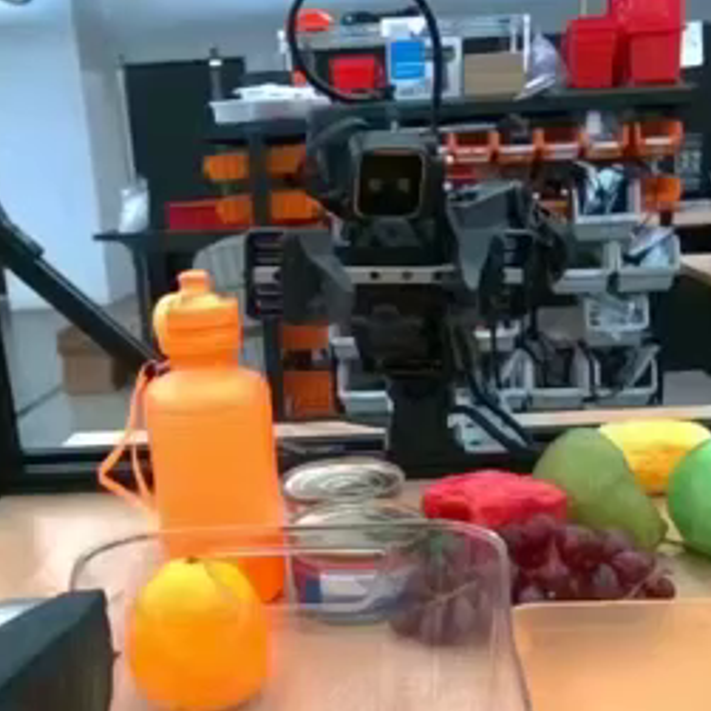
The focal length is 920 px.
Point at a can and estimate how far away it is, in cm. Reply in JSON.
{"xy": [349, 562], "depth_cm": 51.5}
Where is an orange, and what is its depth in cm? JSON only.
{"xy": [199, 627], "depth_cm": 42.4}
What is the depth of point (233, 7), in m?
4.375
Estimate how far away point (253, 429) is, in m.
0.508
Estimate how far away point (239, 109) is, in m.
2.533
